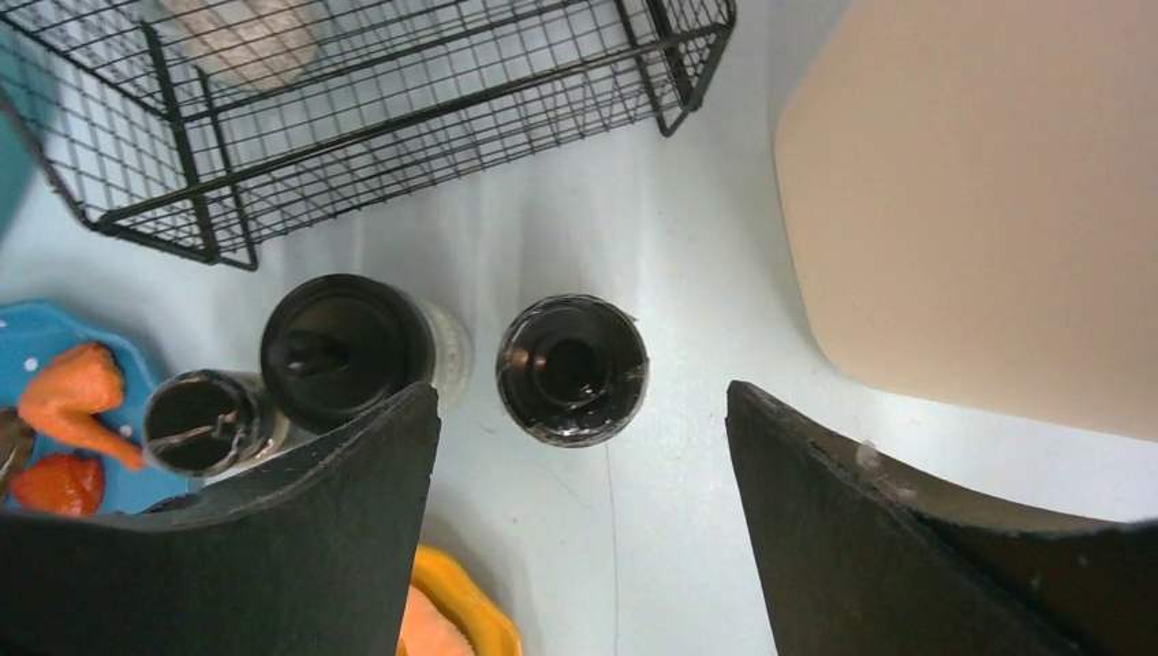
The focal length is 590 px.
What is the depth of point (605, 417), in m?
0.218
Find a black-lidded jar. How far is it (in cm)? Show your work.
Pixel: (572, 354)
Edge pixels: (562, 446), (581, 296)
Span in pixels = sqrt((581 - 562)**2 + (446 - 296)**2) = 151 px
Actual span ~ 5.7 cm
Depth = focal length * actual span / span in pixels = 590 * 5.7 / 151 = 22.3 cm
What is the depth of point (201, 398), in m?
0.221
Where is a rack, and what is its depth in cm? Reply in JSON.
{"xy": [271, 164], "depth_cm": 21.6}
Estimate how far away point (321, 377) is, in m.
0.216
